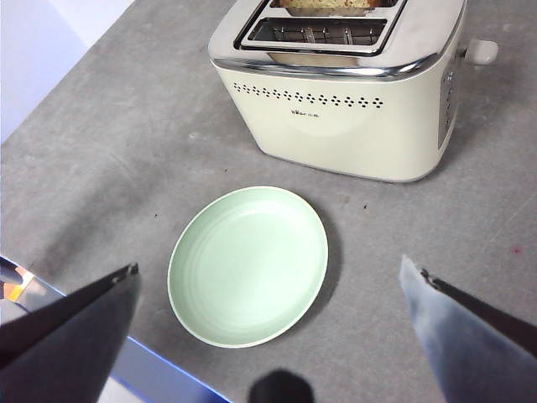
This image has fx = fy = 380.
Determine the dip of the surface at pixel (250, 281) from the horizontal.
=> ~1 degree
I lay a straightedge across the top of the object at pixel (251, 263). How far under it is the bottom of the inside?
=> ~21 millimeters
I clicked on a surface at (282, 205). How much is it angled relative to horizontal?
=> ~39 degrees
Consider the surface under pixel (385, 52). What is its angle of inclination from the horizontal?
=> ~3 degrees
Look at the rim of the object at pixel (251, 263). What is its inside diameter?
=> ~188 millimeters
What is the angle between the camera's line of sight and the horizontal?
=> ~53 degrees
